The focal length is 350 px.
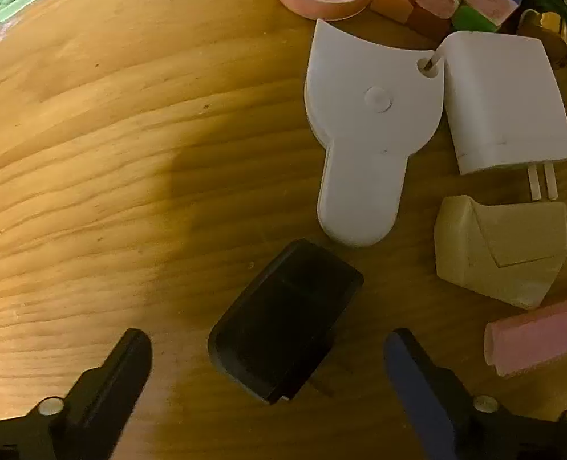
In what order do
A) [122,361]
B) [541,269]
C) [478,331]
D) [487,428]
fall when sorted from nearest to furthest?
[487,428]
[122,361]
[541,269]
[478,331]

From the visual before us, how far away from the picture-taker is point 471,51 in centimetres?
10.8

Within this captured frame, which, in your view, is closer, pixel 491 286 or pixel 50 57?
pixel 491 286

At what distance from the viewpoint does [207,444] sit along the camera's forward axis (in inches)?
5.59

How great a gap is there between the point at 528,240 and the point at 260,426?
0.14 m

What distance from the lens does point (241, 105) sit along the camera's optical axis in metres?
0.14

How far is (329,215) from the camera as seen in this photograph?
12.4 centimetres

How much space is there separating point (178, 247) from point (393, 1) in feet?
0.47

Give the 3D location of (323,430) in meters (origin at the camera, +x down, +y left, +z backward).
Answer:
(0.091, -0.019, -0.141)

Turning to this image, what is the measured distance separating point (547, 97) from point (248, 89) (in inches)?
5.08

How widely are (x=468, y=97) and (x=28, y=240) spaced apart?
0.681 ft

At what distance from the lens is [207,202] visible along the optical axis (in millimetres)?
141

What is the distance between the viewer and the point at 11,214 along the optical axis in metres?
0.14

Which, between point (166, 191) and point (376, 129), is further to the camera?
point (166, 191)

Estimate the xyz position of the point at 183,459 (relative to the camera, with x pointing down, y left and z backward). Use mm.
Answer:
(114, 48, -142)

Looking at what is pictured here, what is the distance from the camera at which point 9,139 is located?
0.468 feet

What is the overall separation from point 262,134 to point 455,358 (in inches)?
5.17

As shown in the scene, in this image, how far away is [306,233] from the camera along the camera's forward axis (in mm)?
140

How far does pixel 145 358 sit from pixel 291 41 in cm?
13.9

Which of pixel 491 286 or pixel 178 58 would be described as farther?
pixel 178 58

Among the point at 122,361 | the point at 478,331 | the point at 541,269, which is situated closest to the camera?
the point at 122,361

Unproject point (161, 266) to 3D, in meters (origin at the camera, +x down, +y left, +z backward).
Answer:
(0.015, 0.051, -0.141)

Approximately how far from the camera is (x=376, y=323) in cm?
14.0
